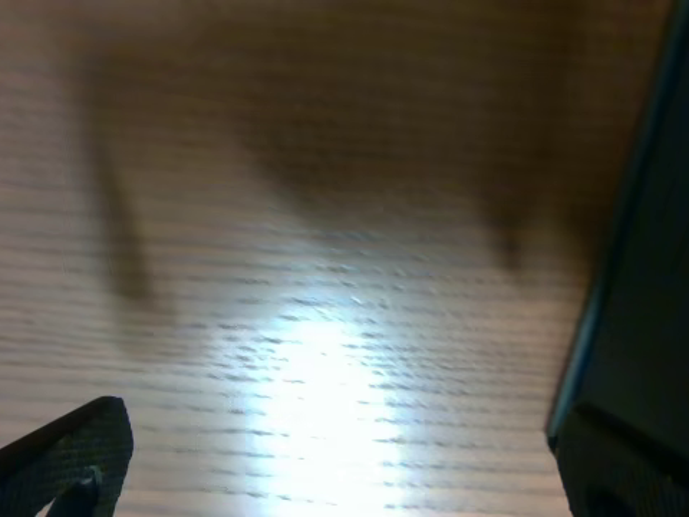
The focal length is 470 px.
What is the distance between the camera and the spot at pixel [656, 115] in inches? Leave out the unit.
=> 4.3
Is the spot at pixel [645, 194] at less than 5.4 inches from the camera?
=> yep
From the camera, how far is the spot at pixel [61, 252] in inches? Leave out the unit.
=> 4.3
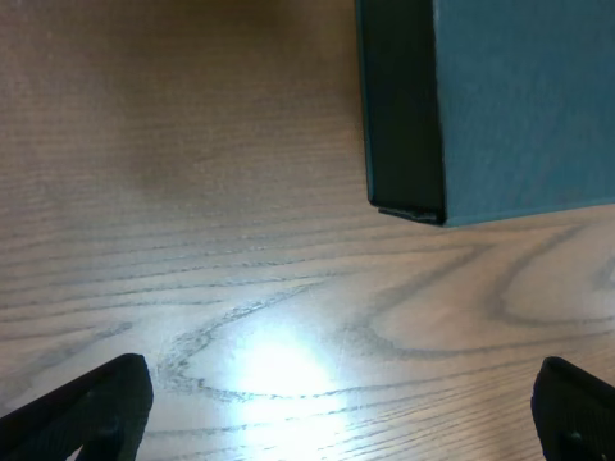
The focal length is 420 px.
What is the distance between the camera and the spot at pixel [140, 161] in inches? Leave out the unit.
=> 8.6
Is the spot at pixel [260, 150] at less than 5.2 inches from the camera?
=> nope
From the camera, how far is the spot at pixel [590, 191] in inches? Leave out the unit.
=> 6.9
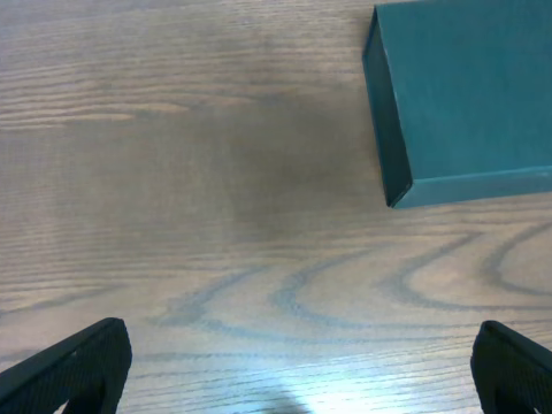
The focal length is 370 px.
What is the distance between the camera and the spot at pixel [220, 156] in inches? Leave out the unit.
=> 15.8
Is the spot at pixel [175, 100] at less than 40 inches from the camera?
=> yep
From the camera, how far is the spot at pixel [71, 286] in inches? Leave out the unit.
=> 14.8
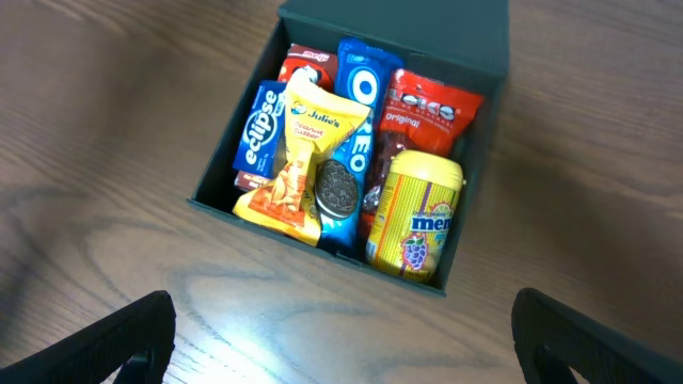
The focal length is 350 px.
What is the distance between the camera and the spot at pixel [509, 102] in inches? Leave out the unit.
=> 14.0
Is the spot at pixel [274, 46] at less than 28 inches from the camera?
=> yep
From the camera, how far is the spot at pixel [154, 20] in inches? Leave out the unit.
=> 15.7
